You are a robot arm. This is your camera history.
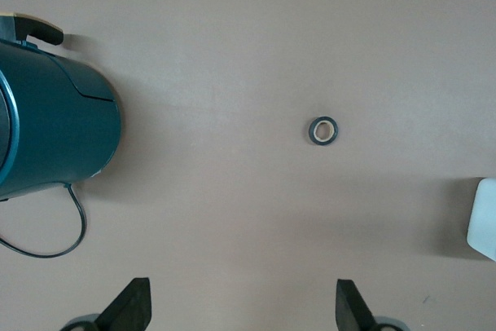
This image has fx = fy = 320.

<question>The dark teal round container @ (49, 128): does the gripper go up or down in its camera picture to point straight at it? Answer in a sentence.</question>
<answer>In the wrist camera image, pointing straight at the dark teal round container @ (49, 128) requires the gripper to move up.</answer>
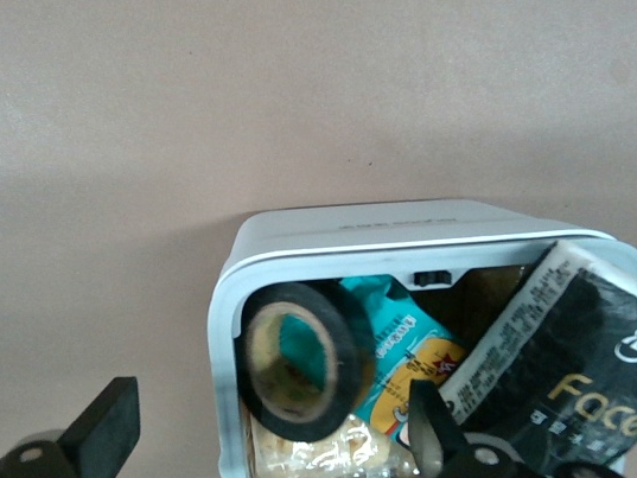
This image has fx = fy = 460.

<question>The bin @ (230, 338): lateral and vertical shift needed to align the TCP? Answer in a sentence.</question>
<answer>Relative to where the gripper currently aims, the bin @ (230, 338) lies 1.3 cm left and 3.0 cm up.</answer>
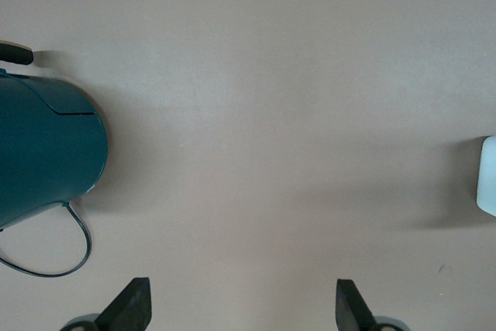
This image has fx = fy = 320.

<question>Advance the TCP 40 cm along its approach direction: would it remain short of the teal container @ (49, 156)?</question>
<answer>Nope.</answer>
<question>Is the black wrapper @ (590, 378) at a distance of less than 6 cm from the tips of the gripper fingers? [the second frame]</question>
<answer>Nope.</answer>
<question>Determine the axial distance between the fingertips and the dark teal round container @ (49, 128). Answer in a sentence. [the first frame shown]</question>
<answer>Looking down the gripper's axis, the fingertips are behind the dark teal round container @ (49, 128) by 24.5 cm.</answer>
